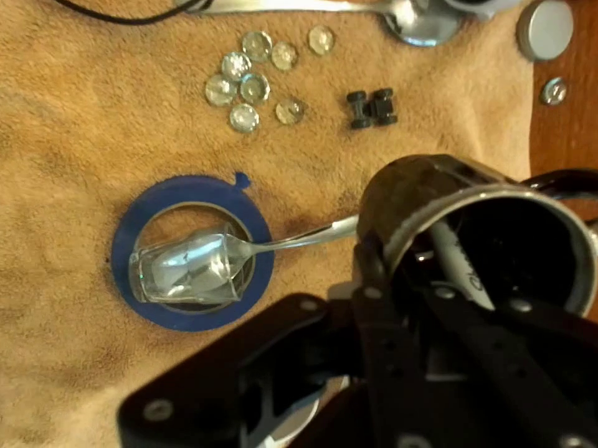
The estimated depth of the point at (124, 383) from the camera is 34.6cm.
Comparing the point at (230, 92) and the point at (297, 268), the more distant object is the point at (297, 268).
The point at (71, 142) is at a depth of 29.3cm.
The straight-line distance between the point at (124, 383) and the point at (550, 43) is 40.7cm.
